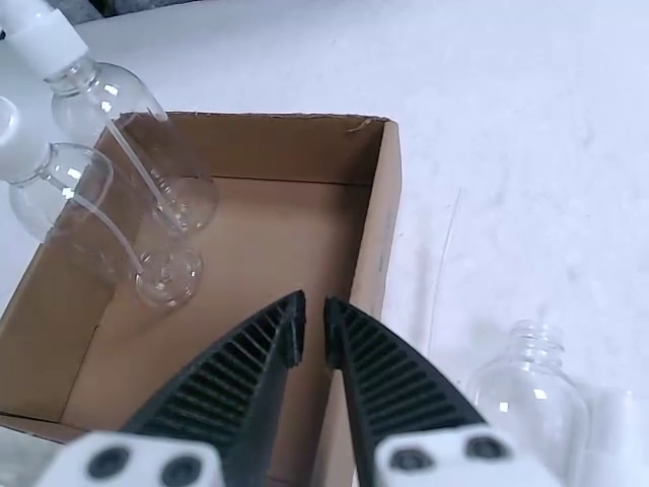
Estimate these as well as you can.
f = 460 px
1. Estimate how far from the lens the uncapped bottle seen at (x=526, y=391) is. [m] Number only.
0.239
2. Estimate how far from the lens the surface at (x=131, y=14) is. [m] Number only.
0.495
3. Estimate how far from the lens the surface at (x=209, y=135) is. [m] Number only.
0.289
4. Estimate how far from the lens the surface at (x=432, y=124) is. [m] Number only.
0.343
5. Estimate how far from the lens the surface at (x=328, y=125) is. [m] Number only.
0.262
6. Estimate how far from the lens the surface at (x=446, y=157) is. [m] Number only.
0.325
